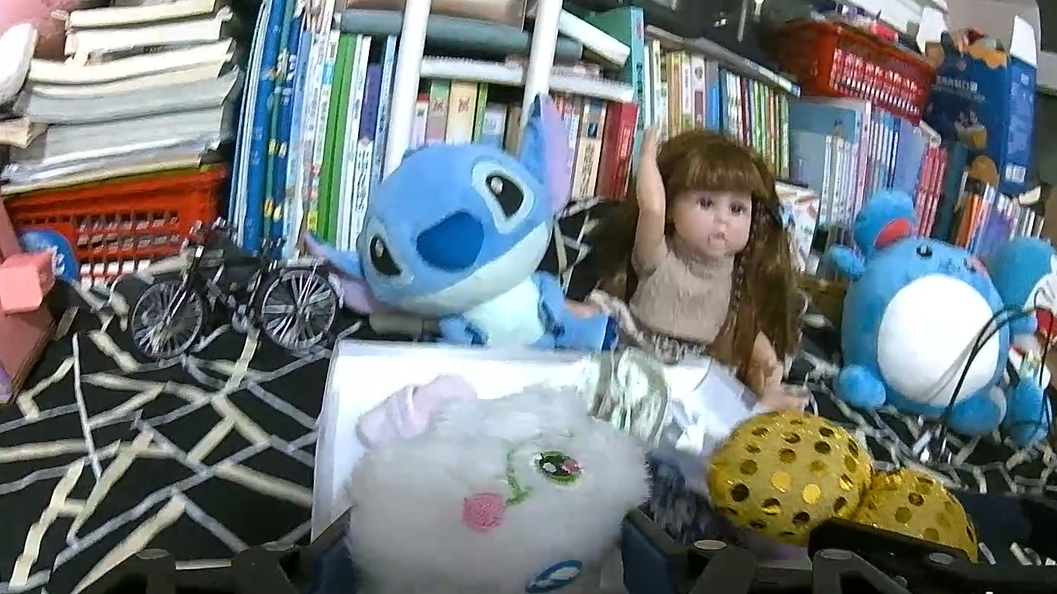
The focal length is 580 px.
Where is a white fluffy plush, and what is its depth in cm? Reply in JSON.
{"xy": [490, 518], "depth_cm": 12.7}
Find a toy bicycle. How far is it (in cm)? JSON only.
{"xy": [287, 301], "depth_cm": 43.9}
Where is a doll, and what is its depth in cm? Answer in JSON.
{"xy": [692, 262], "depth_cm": 46.0}
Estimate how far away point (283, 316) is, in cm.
44.1
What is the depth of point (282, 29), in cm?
37.3
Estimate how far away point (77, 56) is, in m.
0.34
